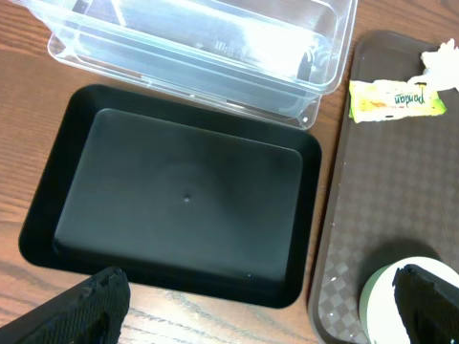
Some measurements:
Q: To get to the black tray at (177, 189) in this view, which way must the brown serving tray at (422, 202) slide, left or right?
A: Left
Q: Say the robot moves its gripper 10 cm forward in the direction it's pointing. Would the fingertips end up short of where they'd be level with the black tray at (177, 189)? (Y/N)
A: Y
